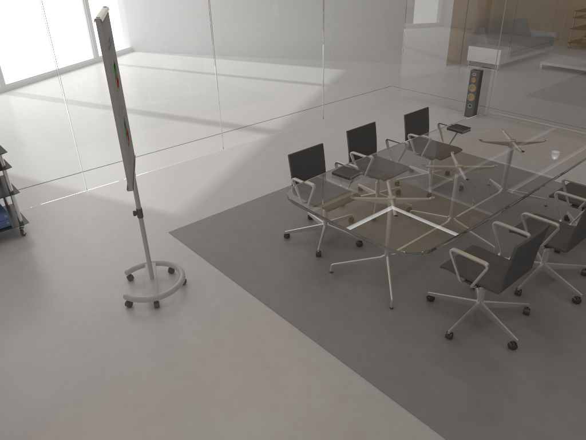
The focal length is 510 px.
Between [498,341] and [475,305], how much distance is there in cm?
29

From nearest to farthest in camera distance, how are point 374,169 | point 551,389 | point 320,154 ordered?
point 551,389 < point 374,169 < point 320,154

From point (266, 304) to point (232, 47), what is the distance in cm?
382

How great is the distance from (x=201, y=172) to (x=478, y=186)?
3.43 m

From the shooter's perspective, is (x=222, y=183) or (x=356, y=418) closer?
(x=356, y=418)

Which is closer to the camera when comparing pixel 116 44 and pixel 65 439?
pixel 65 439

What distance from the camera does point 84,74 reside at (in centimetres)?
535

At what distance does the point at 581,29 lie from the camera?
21.1ft

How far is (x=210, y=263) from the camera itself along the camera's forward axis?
174 inches

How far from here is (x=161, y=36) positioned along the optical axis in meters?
5.75

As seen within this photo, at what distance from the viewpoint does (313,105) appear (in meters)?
7.70

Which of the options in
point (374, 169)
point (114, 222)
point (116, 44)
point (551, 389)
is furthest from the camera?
point (116, 44)

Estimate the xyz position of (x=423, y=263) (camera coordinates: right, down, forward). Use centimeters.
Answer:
(112, 37, 435)

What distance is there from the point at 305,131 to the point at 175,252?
3.50 metres

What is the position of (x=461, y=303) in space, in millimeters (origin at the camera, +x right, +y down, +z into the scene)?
(1279, 636, 3853)

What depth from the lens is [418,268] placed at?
14.0 feet

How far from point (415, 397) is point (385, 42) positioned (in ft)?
21.6

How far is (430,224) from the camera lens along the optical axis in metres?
3.48

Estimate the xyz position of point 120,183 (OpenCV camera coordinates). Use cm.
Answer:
(-203, -43, 597)

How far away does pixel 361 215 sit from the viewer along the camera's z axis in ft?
11.8

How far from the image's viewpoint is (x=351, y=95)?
817 centimetres

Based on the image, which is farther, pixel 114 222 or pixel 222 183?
pixel 222 183

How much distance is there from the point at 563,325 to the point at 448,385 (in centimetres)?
110
